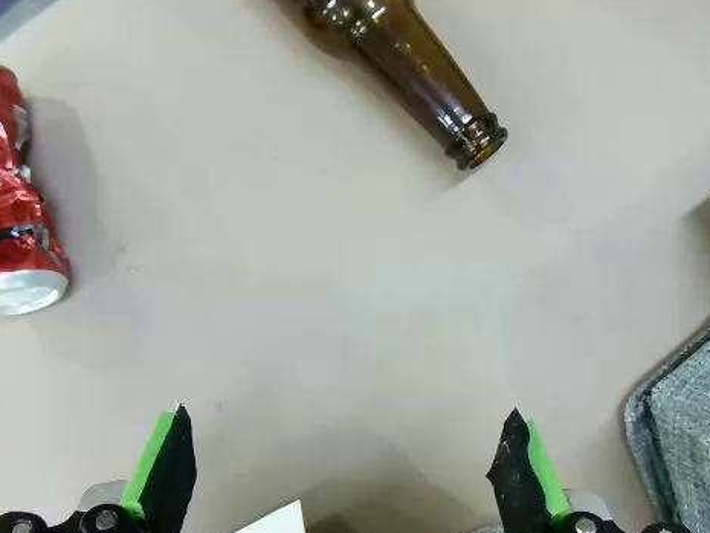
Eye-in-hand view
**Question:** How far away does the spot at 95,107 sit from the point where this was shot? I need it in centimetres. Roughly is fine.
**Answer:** 27 cm

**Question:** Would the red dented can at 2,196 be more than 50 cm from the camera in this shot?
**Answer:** No

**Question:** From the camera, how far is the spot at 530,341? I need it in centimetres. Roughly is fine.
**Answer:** 23 cm

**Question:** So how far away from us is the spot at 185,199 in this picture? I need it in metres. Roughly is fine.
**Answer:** 0.25 m

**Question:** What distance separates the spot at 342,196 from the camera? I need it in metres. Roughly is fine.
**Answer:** 0.25 m

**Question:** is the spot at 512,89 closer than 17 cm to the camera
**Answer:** No

